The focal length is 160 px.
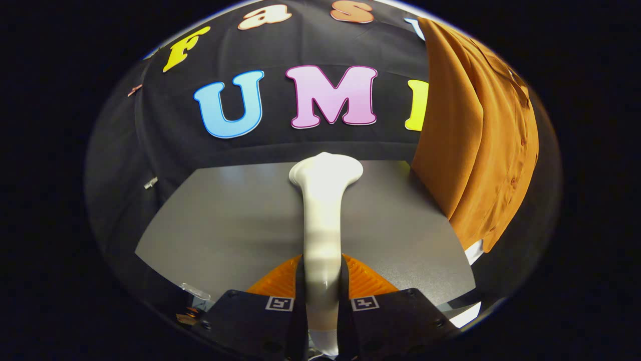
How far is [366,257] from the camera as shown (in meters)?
0.169

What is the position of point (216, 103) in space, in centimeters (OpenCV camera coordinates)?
(-44.0, -39.4, 47.8)

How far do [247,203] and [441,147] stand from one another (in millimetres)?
324

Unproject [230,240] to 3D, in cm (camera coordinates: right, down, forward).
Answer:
(-12.7, 8.4, 18.7)

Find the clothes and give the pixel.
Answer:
[475,145]

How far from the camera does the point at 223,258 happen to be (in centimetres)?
16.2

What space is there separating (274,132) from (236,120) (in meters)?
0.180

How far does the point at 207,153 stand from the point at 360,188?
731mm

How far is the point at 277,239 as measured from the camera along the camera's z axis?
195 millimetres

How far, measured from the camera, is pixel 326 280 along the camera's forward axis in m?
0.104

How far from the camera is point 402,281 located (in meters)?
0.135

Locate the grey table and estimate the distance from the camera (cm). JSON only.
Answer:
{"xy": [225, 221], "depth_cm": 21.7}

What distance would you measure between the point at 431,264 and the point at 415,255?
0.027m

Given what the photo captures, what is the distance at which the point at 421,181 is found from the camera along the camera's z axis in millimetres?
279

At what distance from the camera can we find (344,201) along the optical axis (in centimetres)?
24.9

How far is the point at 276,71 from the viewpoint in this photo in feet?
1.517

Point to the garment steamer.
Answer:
(323, 215)

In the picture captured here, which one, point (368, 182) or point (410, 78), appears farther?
point (410, 78)

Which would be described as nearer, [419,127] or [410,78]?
[410,78]
